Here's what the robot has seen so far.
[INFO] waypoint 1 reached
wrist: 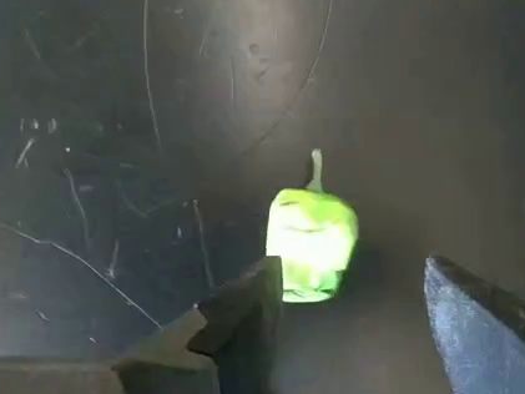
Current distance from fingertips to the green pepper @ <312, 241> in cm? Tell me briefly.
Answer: Around 1.7cm, I'd say.
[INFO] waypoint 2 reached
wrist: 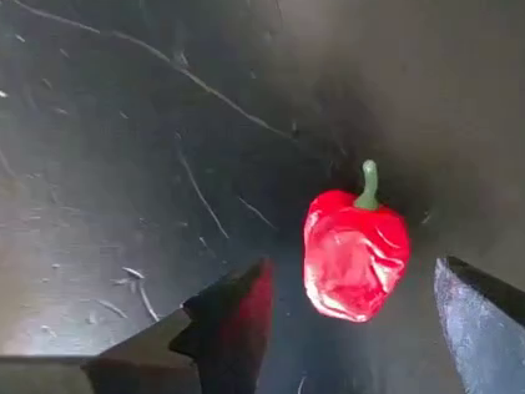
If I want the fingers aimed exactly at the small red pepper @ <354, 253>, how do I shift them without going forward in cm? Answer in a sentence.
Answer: Shift it 0.2cm left and 1.3cm up.
